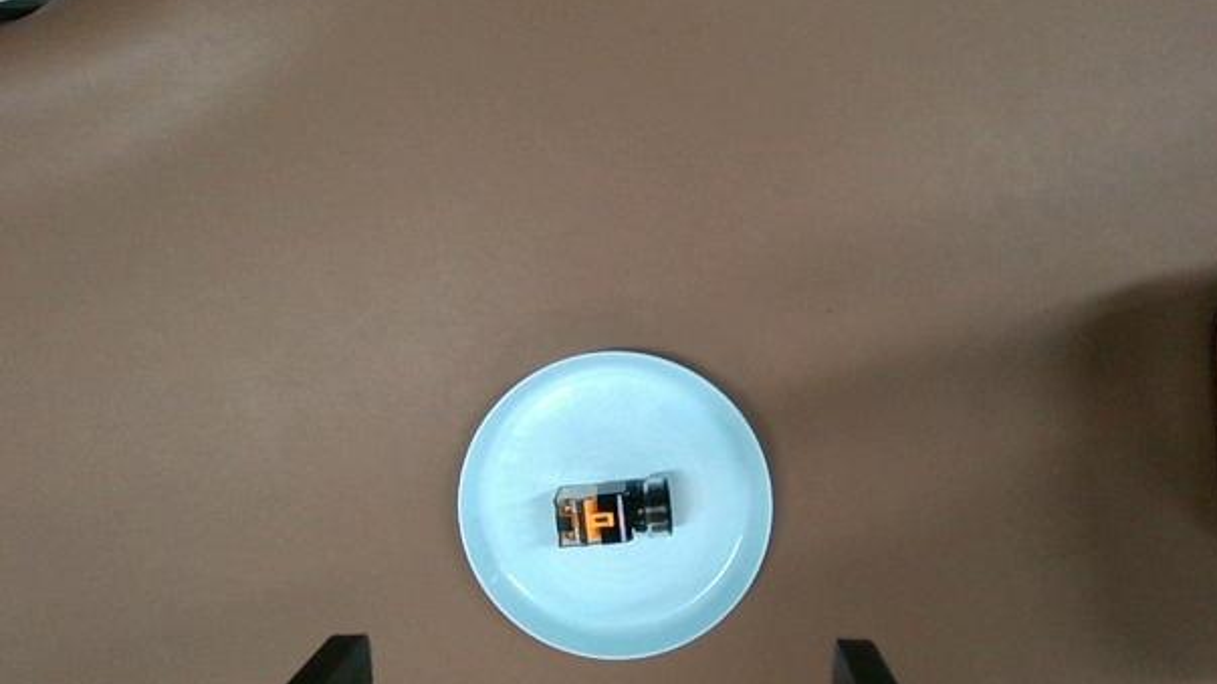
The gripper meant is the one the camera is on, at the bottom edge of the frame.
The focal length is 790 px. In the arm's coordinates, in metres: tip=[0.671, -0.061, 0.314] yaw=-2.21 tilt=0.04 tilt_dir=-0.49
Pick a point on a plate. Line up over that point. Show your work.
Plate: pixel (604, 408)
Spot straight below the gripper: (638, 463)
Error right in the picture ~ -0.020 m
Error up in the picture ~ 0.034 m
Picture right, in the arm's axes = (cos(yaw), sin(yaw)) = (cos(-2.21), sin(-2.21)) = (-0.597, -0.803)
Picture up, in the arm's axes = (-sin(yaw), cos(yaw)) = (0.803, -0.597)
Move = error right * picture right + error up * picture up = -0.020 * (-0.597, -0.803) + 0.034 * (0.803, -0.597) = (0.039, -0.004) m
Target = tip + move = (0.671, -0.061) + (0.039, -0.004) = (0.710, -0.065) m
Length of the move = sqrt(0.039**2 + (-0.004)**2) = 0.039 m
Lined up before the move (within 0.02 m)? 0.039 >= 0.02, so no
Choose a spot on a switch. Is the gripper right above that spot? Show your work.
Switch: pixel (612, 513)
Spot straight below the gripper: (638, 463)
Error right in the picture ~ -0.014 m
Error up in the picture ~ -0.024 m
Picture right, in the arm's axes = (cos(yaw), sin(yaw)) = (cos(-2.21), sin(-2.21)) = (-0.597, -0.803)
Picture up, in the arm's axes = (-sin(yaw), cos(yaw)) = (0.803, -0.597)
Move = error right * picture right + error up * picture up = -0.014 * (-0.597, -0.803) + (-0.024) * (0.803, -0.597) = (-0.011, 0.026) m
Target = tip + move = (0.671, -0.061) + (-0.011, 0.026) = (0.660, -0.035) m
Length of the move = sqrt((-0.011)**2 + 0.026**2) = 0.028 m
Lined up (within 0.02 m)? 0.028 >= 0.02, so no
